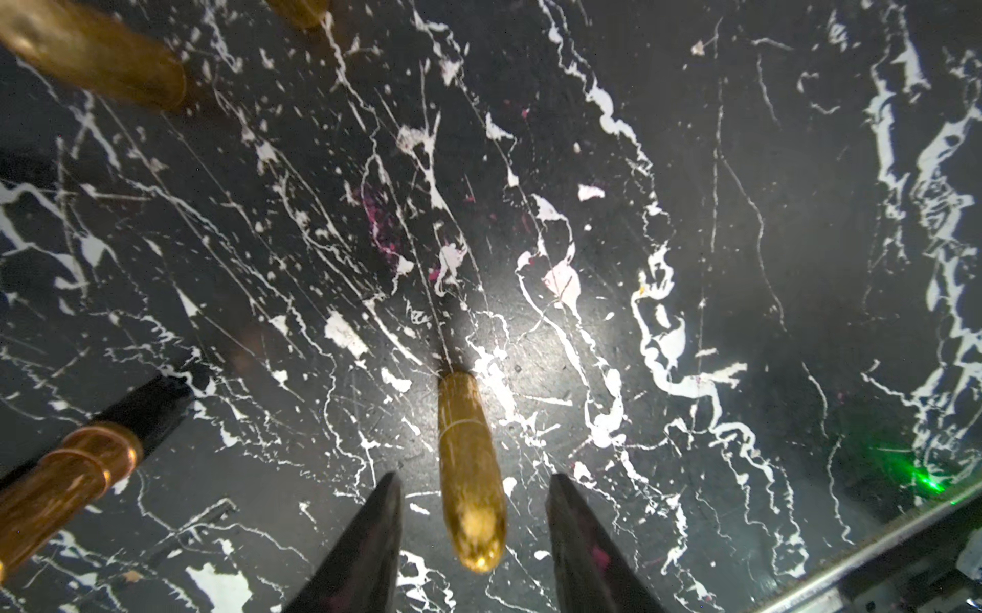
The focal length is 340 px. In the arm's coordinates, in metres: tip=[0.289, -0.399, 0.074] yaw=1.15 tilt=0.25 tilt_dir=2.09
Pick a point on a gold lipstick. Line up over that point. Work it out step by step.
Gold lipstick: at (471, 466)
Going straight down, the gripper lands at: (480, 493)
Gap right in the picture ~ -0.002 m
Gap up in the picture ~ 0.004 m
Picture right, in the arm's axes = (cos(yaw), sin(yaw)) = (cos(1.15), sin(1.15)) = (0.408, 0.913)
Picture up, in the arm's axes = (-sin(yaw), cos(yaw)) = (-0.913, 0.408)
Move = gap right * picture right + gap up * picture up = -0.002 * (0.408, 0.913) + 0.004 * (-0.913, 0.408) = (-0.004, 0.000) m
Goal = tip + move = (0.289, -0.399) + (-0.004, 0.000) = (0.285, -0.399) m
Distance to move = sqrt((-0.004)**2 + 0.000**2) = 0.004 m
Lined up already (within 0.02 m)? 0.004 < 0.02, so yes
